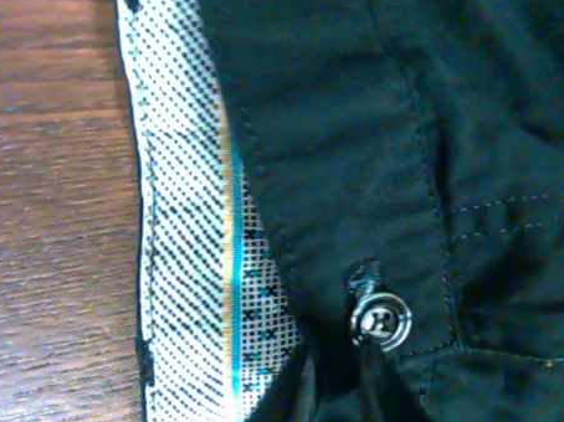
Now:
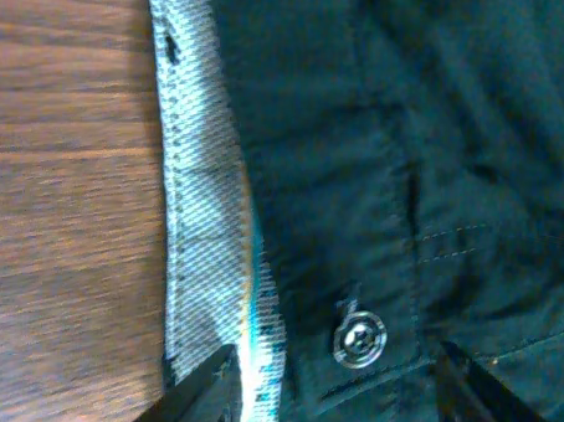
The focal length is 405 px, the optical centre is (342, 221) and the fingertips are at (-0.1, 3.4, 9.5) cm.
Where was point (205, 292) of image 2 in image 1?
[180, 270]
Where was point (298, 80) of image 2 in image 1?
[293, 26]
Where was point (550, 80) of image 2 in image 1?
out of view
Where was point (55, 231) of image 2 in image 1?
[22, 200]
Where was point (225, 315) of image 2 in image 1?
[204, 296]
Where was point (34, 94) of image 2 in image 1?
out of view
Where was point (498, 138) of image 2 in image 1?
[550, 89]
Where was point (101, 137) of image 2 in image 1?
[67, 98]
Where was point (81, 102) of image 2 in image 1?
[43, 59]
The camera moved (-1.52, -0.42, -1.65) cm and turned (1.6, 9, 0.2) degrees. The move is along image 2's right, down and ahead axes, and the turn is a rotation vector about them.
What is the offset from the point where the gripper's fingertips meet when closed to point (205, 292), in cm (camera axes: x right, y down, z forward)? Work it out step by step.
Same point in image 1: (180, 270)
Lens distortion: small
Corrected for the turn = (180, 270) rotated by (-1.6, -9, -0.2) degrees = (100, 287)
Disparity in x = 100 - 205 = -105 px
Pixels from centre = 100 - 342 = -242 px
Depth = (focal length * move right - pixels from centre * move ahead) / disparity = (405 * (-1.52) - (-242) * (-1.65)) / (-105) = (-615.6 - 399.3) / (-105) = -1014.9 / (-105) = 9.7 cm
Right of the camera = (x - centre x) * depth / focal length = (205 - 342) * 9.7 / 405 = -3.3 cm
Down from the camera = (y - centre y) * depth / focal length = (292 - 221) * 9.7 / 405 = 1.7 cm
From the fingertips = (right, down, depth) - fingertips = (-3.3, 1.7, 9.7) - (-0.1, 3.4, 9.5) = (-3.2, -1.7, 0.2) cm
Would the fingertips close on that exact spot? maybe
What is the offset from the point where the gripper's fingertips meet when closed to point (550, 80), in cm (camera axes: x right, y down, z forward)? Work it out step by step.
Same point in image 1: out of view, so can't triangulate
Depth by eye ≈ 14.6 cm
Right of the camera = (x - centre x) * depth / focal length = (550 - 342) * 14.6 / 405 = 7.5 cm
Down from the camera = (y - centre y) * depth / focal length = (80 - 221) * 14.6 / 405 = -5.1 cm
From the fingertips = (right, down, depth) - fingertips = (7.5, -5.1, 14.6) - (-0.1, 3.4, 9.5) = (7.6, -8.5, 5.1) cm
Would the fingertips close on that exact spot? no
